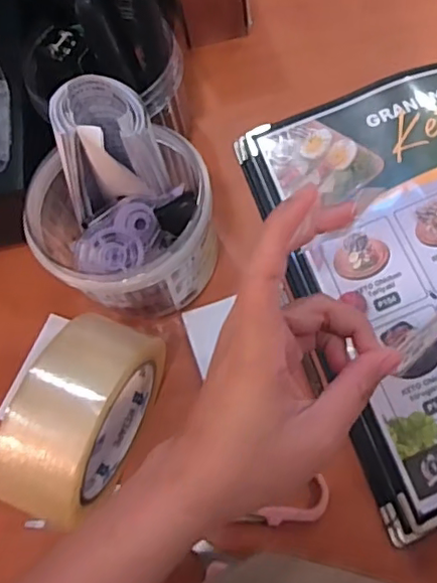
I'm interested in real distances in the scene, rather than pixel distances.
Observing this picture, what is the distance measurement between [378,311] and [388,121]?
0.535 ft

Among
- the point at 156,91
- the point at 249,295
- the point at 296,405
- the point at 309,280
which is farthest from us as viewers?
the point at 309,280

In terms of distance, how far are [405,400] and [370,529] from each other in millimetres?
80

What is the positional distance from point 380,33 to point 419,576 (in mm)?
435

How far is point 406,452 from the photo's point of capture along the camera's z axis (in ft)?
1.312

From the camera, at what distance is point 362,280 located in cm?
43.4

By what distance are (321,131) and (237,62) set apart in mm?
119

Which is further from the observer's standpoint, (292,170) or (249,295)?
(292,170)

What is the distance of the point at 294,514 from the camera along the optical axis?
39.7 centimetres

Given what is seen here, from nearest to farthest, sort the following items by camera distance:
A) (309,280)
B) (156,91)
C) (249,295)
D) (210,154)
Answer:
1. (249,295)
2. (156,91)
3. (309,280)
4. (210,154)

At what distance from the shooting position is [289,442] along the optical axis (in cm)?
25.6

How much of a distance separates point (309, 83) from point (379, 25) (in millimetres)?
97

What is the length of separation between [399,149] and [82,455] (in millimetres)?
317

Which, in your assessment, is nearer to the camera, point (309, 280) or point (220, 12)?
point (309, 280)

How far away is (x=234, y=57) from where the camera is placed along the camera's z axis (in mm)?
520

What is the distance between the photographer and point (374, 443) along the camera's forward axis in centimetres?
40.5

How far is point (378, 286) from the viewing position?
16.92 inches

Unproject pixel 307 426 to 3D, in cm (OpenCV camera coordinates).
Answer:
(3.9, 5.3, 25.6)

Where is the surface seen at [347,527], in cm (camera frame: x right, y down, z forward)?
(8.4, 14.2, 39.5)

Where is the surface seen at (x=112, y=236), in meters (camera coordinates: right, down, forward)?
(-0.069, -0.040, 0.392)

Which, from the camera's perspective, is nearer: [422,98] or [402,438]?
[402,438]

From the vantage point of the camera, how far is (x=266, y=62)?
51.5 centimetres

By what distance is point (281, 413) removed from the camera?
24.9 centimetres
